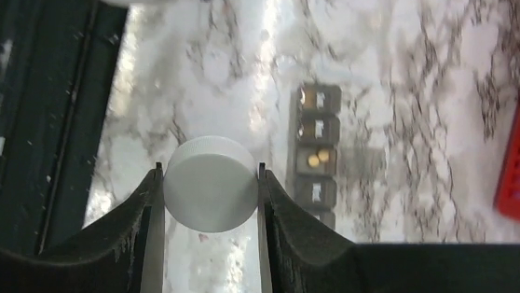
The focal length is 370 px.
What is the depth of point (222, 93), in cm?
35.1
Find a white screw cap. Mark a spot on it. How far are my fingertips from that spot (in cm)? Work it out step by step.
Where the fingertips would meet: at (214, 180), depth ≈ 14.9 cm
White screw cap: at (210, 180), depth ≈ 13.8 cm
Forward = object depth − fingertip depth = 13.8 − 14.9 = -1.1 cm
Right of the fingertips ≈ -0.1 cm
Down from the fingertips ≈ -0.1 cm
Distance = √(forward² + right² + down²) = √((-1.1)² + (-0.1)² + (-0.1)²) = 1.1 cm
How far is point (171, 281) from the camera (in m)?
0.331
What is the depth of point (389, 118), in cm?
36.3
